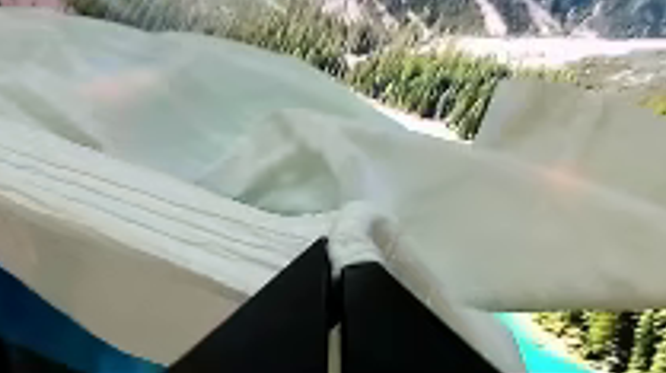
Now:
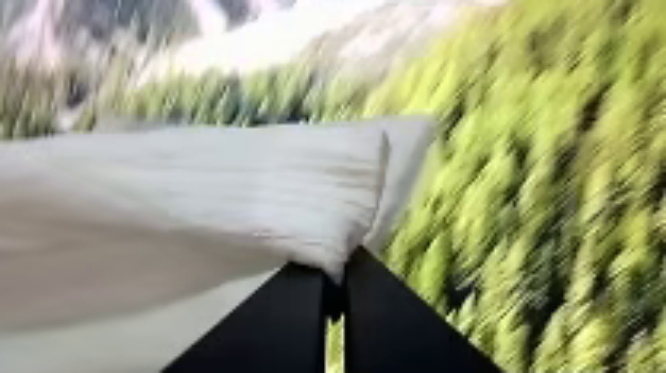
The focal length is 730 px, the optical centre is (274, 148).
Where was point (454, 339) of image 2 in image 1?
on the gripper
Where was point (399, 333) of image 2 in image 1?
on the gripper
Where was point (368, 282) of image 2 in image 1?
on the gripper
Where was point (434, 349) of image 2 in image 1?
on the gripper
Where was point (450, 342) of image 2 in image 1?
on the gripper
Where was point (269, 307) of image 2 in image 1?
on the gripper
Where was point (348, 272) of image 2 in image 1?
on the gripper
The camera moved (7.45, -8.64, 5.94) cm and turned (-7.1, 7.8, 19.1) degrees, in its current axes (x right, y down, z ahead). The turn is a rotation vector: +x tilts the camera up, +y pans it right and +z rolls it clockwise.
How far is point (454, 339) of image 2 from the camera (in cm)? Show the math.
Match in image 1: it moves with the camera, so can't triangulate
Estimated depth ≈ 11.5 cm
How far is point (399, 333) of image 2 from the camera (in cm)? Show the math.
Match in image 1: it moves with the camera, so can't triangulate
Estimated depth ≈ 11.6 cm
